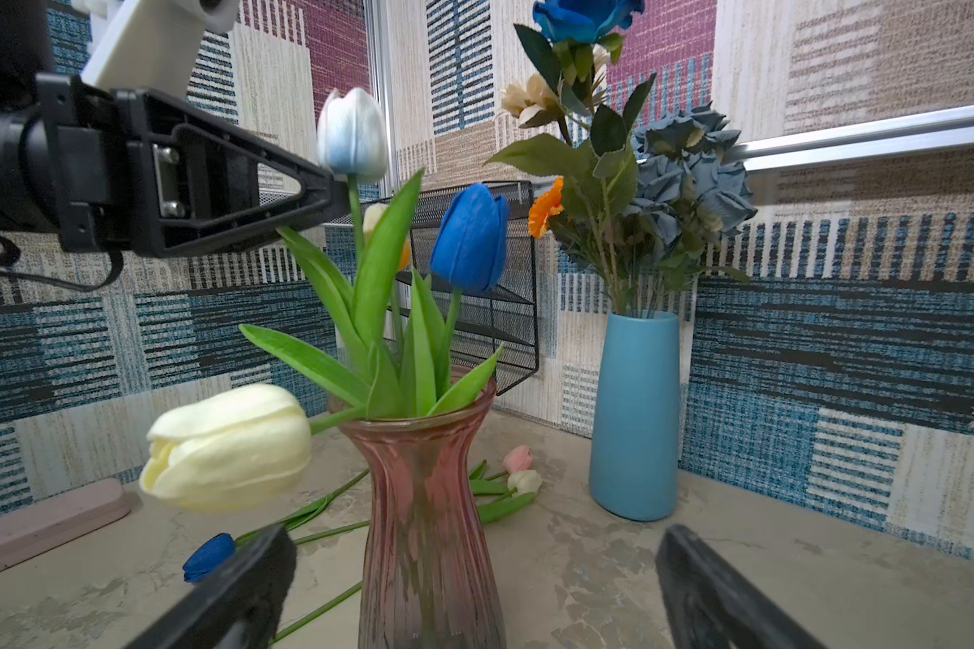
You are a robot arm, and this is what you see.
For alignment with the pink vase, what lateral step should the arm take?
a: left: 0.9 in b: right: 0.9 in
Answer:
a
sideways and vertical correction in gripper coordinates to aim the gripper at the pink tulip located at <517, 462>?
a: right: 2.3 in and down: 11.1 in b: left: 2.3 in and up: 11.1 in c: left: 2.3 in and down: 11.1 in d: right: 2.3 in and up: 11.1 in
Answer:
a
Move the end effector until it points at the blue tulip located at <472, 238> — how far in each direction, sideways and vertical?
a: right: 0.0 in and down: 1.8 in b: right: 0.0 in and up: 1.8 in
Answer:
b
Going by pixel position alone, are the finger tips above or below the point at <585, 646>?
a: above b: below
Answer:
a
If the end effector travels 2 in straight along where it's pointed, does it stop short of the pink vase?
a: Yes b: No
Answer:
a
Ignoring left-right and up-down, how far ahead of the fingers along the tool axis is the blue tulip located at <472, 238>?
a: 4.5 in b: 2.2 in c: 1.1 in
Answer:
a
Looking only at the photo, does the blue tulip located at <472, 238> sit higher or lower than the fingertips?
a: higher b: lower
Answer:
a
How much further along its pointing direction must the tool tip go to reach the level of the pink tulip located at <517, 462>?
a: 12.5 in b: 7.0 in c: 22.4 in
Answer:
a
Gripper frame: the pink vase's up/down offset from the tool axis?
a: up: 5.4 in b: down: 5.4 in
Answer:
b
